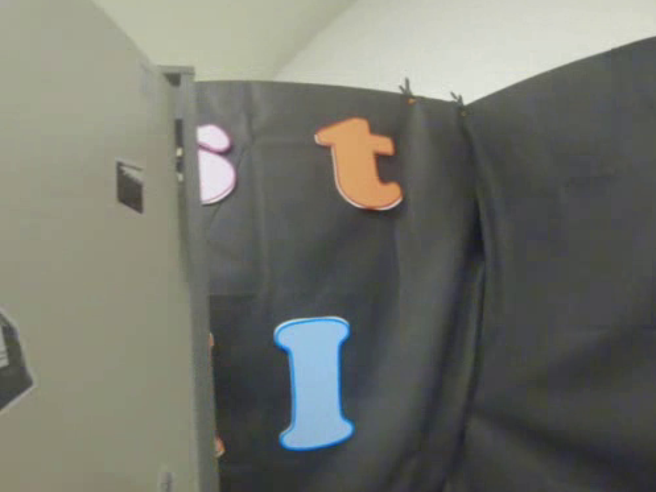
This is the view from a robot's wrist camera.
distance from camera to pixel (416, 464)?
(A) 816 mm (B) 376 mm
(A)

distance from camera to pixel (539, 172)?
(A) 861 mm (B) 536 mm (C) 334 mm
(A)

distance from camera to pixel (518, 100)?
(A) 920 mm (B) 643 mm
(A)

distance from camera to pixel (584, 337)?
(A) 699 mm (B) 1480 mm (C) 2153 mm (D) 1017 mm
(A)

distance from camera to pixel (341, 359)?
(A) 825 mm (B) 1276 mm (C) 534 mm (D) 345 mm
(A)

distance from camera to pixel (232, 402)?
(A) 753 mm (B) 376 mm (C) 188 mm (D) 94 mm
(A)

Camera-to-pixel (562, 252) range?
(A) 785 mm (B) 182 mm (C) 378 mm (D) 88 mm
(A)

